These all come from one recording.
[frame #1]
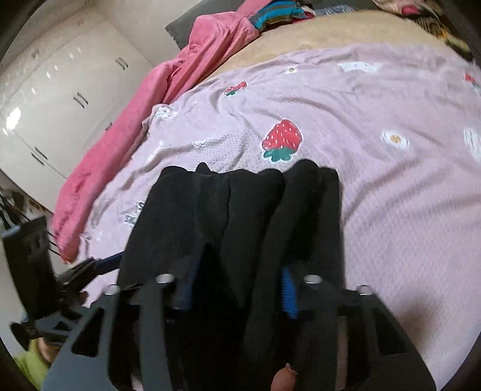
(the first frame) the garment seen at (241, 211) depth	13 centimetres
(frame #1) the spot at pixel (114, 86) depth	163 centimetres
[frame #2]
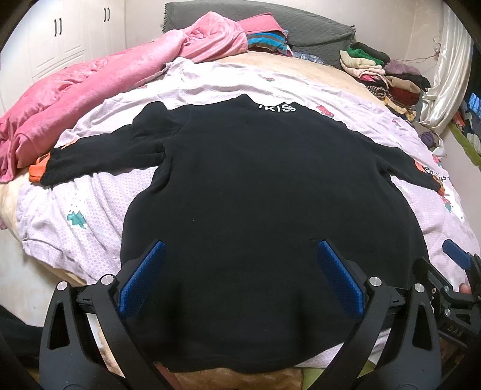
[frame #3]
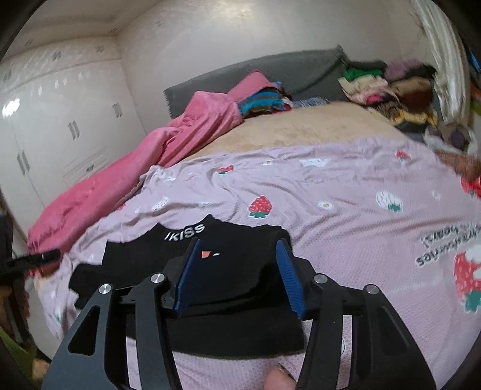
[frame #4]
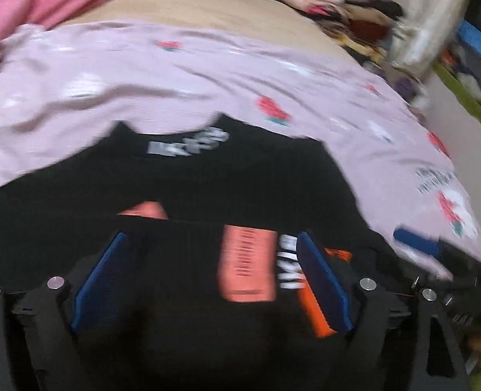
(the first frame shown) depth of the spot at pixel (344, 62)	24 centimetres
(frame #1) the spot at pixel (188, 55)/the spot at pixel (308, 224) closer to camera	the spot at pixel (308, 224)
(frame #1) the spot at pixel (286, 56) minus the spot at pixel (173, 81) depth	-36 centimetres
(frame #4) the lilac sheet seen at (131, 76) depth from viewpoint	30 centimetres
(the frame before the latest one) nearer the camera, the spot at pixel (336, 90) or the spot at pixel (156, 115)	the spot at pixel (336, 90)
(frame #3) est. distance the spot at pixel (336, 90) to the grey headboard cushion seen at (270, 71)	72 centimetres
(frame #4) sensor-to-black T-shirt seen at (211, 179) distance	24 centimetres
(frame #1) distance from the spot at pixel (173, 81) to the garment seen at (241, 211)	88 centimetres
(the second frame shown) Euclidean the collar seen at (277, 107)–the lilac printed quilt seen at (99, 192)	37 centimetres
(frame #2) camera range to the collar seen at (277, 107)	37 centimetres
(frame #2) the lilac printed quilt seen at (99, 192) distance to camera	18 centimetres
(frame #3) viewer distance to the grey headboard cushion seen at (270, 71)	159 centimetres
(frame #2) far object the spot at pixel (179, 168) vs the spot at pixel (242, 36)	the spot at pixel (242, 36)
